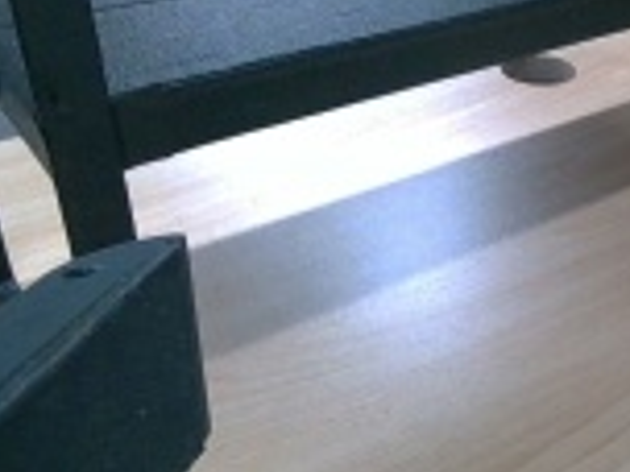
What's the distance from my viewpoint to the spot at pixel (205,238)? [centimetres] 50.1 centimetres, roughly.
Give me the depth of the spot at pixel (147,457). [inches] That's 3.8 inches.
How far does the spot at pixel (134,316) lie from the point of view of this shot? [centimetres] The depth is 9.4 centimetres.
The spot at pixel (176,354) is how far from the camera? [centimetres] Roughly 10.2 centimetres.
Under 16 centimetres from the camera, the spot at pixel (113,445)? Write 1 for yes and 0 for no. 1
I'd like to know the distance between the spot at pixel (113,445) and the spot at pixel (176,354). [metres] 0.013 metres or so.
